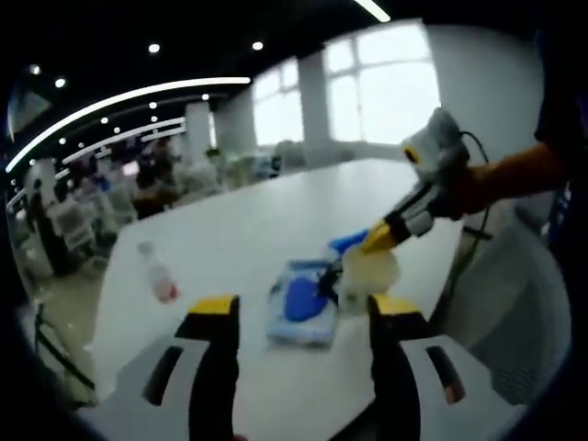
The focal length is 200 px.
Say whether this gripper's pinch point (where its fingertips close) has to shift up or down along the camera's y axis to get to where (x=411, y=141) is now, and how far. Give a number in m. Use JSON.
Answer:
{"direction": "up", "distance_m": 0.138}

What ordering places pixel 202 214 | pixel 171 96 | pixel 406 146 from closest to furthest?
pixel 406 146 < pixel 202 214 < pixel 171 96

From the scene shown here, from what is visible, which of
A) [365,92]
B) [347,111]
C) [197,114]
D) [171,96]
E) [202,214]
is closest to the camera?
[202,214]

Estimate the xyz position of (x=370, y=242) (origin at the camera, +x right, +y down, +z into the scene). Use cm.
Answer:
(8.6, 3.3, 22.9)

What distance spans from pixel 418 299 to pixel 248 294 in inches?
13.61

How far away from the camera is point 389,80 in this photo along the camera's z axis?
1923 millimetres

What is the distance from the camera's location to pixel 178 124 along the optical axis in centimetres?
461.1

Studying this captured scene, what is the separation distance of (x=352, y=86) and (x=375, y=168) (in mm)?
1695

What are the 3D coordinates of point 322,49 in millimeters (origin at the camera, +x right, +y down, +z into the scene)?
(364, -2775, 2364)

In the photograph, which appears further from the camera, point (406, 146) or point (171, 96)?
point (171, 96)

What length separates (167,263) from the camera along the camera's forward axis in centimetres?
47.5

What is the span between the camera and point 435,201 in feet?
0.58

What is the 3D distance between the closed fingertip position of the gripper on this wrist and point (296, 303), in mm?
236

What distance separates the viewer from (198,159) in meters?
4.94

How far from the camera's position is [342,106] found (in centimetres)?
261.9

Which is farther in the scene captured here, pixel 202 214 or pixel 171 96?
pixel 171 96

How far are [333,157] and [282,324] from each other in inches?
74.11

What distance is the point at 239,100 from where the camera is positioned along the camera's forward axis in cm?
463.1

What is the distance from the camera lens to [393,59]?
1718 mm

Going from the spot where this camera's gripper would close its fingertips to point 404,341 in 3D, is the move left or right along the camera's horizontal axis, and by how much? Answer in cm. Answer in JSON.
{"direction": "right", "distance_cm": 4.5}

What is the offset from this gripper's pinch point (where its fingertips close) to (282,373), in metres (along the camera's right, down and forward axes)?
(-0.024, 0.176, 0.086)

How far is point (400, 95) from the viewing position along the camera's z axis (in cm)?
191.4

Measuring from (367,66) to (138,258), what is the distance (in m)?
3.11

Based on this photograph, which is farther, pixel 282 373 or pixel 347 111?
pixel 347 111

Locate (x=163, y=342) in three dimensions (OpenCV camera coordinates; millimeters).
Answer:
(-253, 234, 234)

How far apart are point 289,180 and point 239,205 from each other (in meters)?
0.50

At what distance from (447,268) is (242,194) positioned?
3.448 ft
